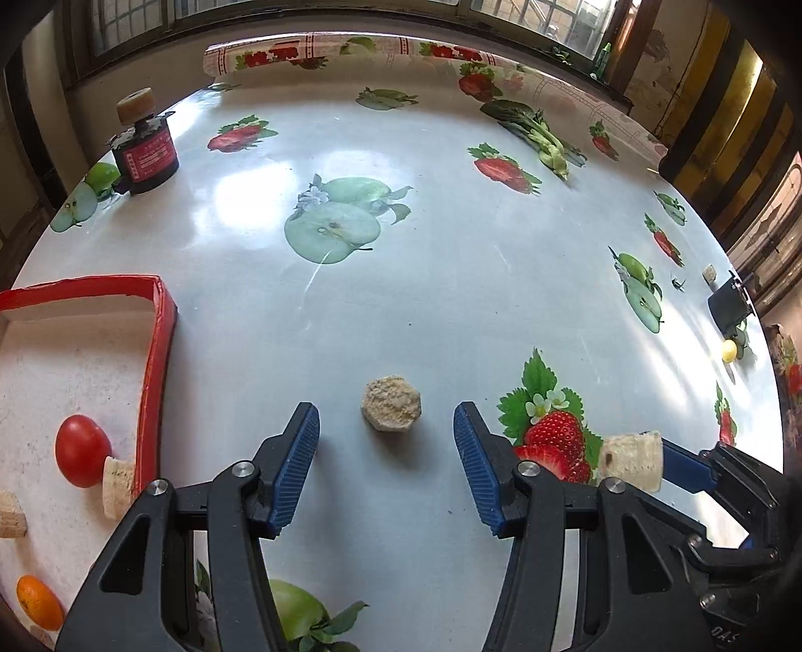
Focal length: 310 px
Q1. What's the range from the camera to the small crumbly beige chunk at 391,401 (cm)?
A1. The depth is 12.2 cm.

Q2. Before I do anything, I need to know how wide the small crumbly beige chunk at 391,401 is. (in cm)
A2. Roughly 2.4 cm.

